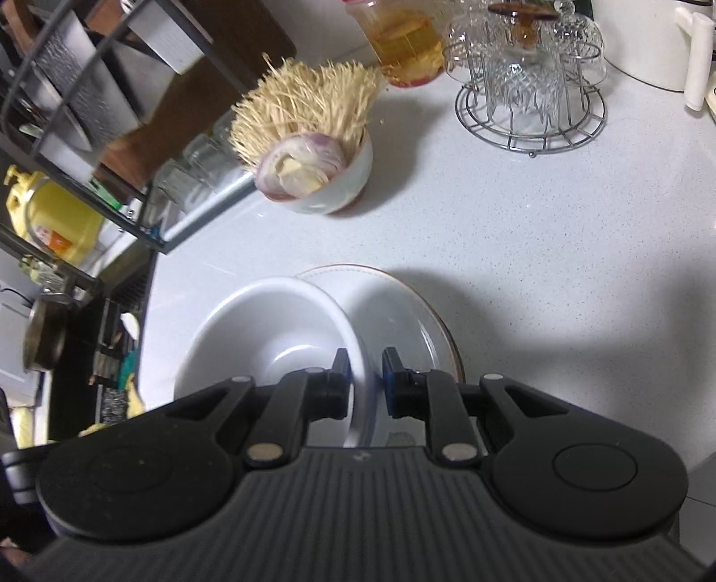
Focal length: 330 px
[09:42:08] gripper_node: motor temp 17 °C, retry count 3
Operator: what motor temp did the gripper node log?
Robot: it logged a motor temp of 17 °C.
Operator: In terms of distance to the camera, which is greater: the sink at (90, 349) or the spot at pixel (190, 206)?
Robot: the sink at (90, 349)
Operator: The spot at pixel (225, 235) further away than the spot at pixel (584, 354)?
Robot: yes
Operator: What depth does the camera see the point at (402, 308) at? Round it.
Robot: 20 cm
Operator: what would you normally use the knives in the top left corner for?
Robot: they're normally used for cutting and chopping food.
Operator: Order the spot at pixel (175, 528) and the spot at pixel (614, 353) by distance to the camera: which is closest?
Robot: the spot at pixel (175, 528)
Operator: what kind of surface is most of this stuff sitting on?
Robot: it's all on a white speckled kitchen countertop.
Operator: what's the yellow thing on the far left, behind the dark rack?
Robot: a yellow plastic jug
